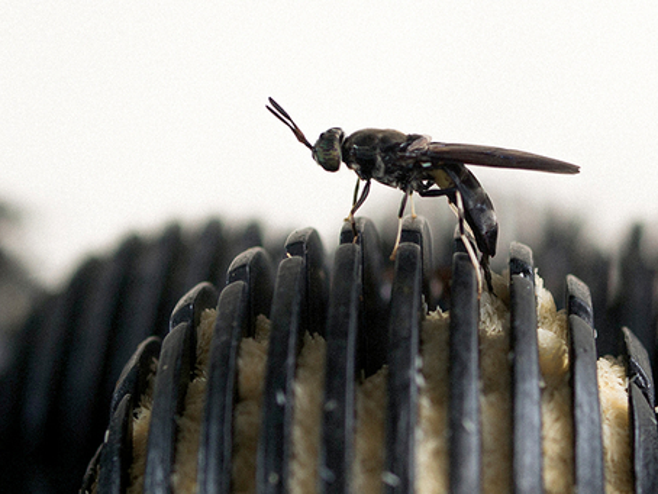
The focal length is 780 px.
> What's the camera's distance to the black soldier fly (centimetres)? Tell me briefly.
The black soldier fly has a depth from the camera of 5.5 centimeters.
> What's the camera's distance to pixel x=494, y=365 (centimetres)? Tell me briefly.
Pixel x=494, y=365 has a depth from the camera of 3.7 centimeters.
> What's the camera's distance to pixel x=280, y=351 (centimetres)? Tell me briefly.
Pixel x=280, y=351 has a depth from the camera of 3.6 centimeters.
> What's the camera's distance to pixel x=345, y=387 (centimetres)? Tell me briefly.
Pixel x=345, y=387 has a depth from the camera of 3.5 centimeters.
